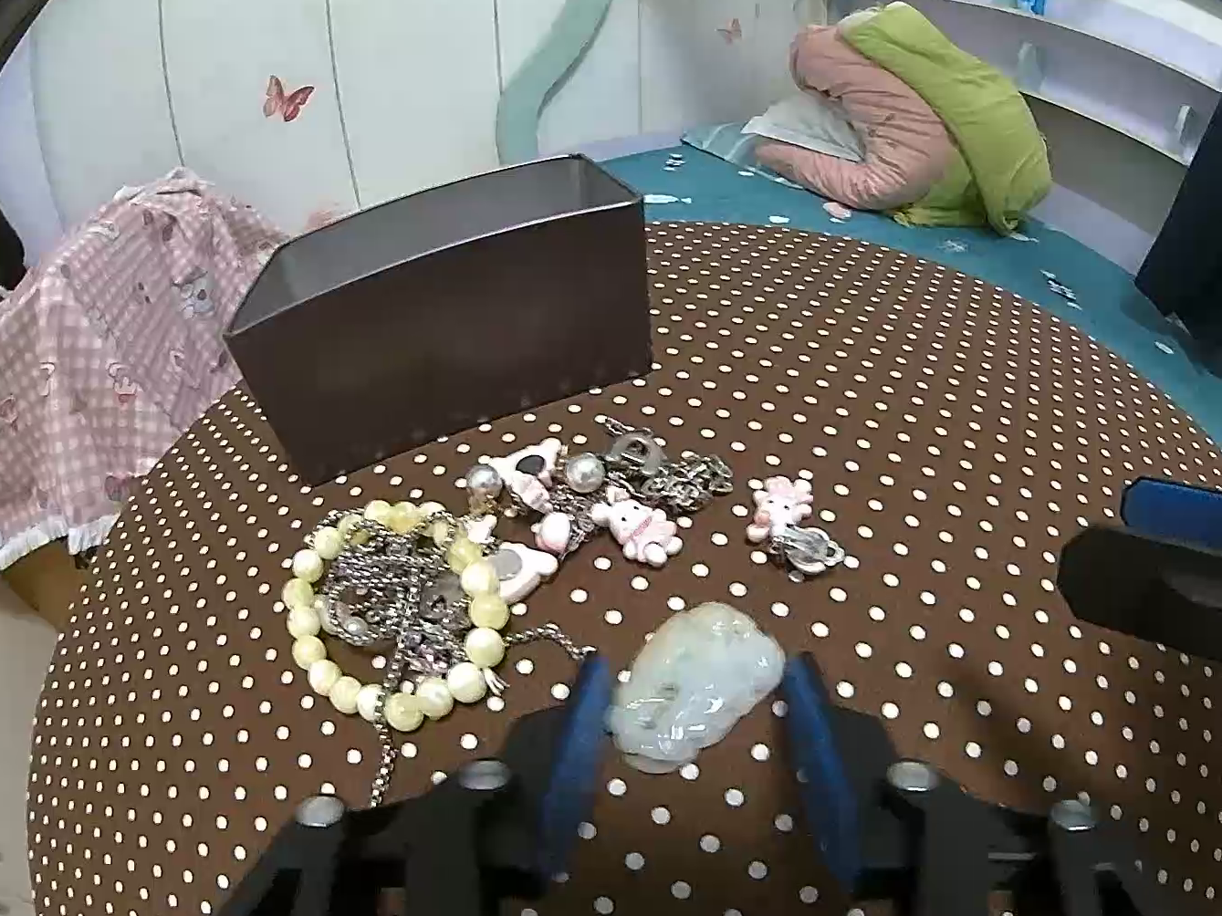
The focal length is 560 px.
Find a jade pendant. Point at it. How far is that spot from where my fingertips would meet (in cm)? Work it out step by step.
Where the fingertips would meet: pixel (695, 678), depth ≈ 13.1 cm
Jade pendant: pixel (697, 685), depth ≈ 12.1 cm
Ahead = object depth − fingertip depth = 12.1 − 13.1 = -1.0 cm
Right of the fingertips ≈ 0.1 cm
Down from the fingertips ≈ -0.1 cm
Total distance = √(ahead² + right² + down²) = √((-1.0)² + 0.1² + (-0.1)²) = 1.0 cm
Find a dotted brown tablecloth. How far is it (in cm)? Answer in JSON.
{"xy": [880, 384], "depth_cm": 20.2}
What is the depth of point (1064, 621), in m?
0.136
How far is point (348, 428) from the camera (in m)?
0.163
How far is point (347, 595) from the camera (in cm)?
13.0
